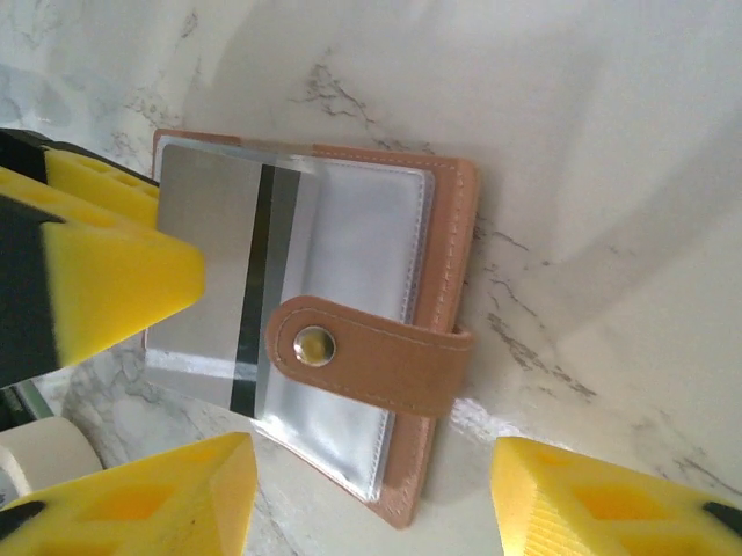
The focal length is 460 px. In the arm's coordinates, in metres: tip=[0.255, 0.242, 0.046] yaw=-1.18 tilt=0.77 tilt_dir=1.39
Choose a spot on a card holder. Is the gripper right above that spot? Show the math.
Card holder: at (446, 220)
Going straight down, the gripper lands at: (460, 412)
Offset right in the image ≈ 0.000 m
Offset up in the image ≈ 0.050 m
Image right, in the arm's axes = (cos(yaw), sin(yaw)) = (cos(-1.18), sin(-1.18)) = (0.381, -0.925)
Image up, in the arm's axes = (-sin(yaw), cos(yaw)) = (0.925, 0.381)
Move = offset right × image right + offset up × image up = 0.000 × (0.381, -0.925) + 0.050 × (0.925, 0.381) = (0.046, 0.019) m
Target = tip + move = (0.255, 0.242) + (0.046, 0.019) = (0.301, 0.261) m
Length of the move = √(0.046² + 0.019²) = 0.050 m
Lined up (within 0.02 m)? 0.050 ≥ 0.02, so no
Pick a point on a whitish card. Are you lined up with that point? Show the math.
Whitish card: at (215, 220)
Going straight down, the gripper lands at: (460, 412)
Offset right in the image ≈ -0.065 m
Offset up in the image ≈ 0.052 m
Image right, in the arm's axes = (cos(yaw), sin(yaw)) = (cos(-1.18), sin(-1.18)) = (0.381, -0.925)
Image up, in the arm's axes = (-sin(yaw), cos(yaw)) = (0.925, 0.381)
Move = offset right × image right + offset up × image up = -0.065 × (0.381, -0.925) + 0.052 × (0.925, 0.381) = (0.023, 0.080) m
Target = tip + move = (0.255, 0.242) + (0.023, 0.080) = (0.278, 0.322) m
Length of the move = √(0.023² + 0.080²) = 0.083 m
Lined up (within 0.02 m)? 0.083 ≥ 0.02, so no
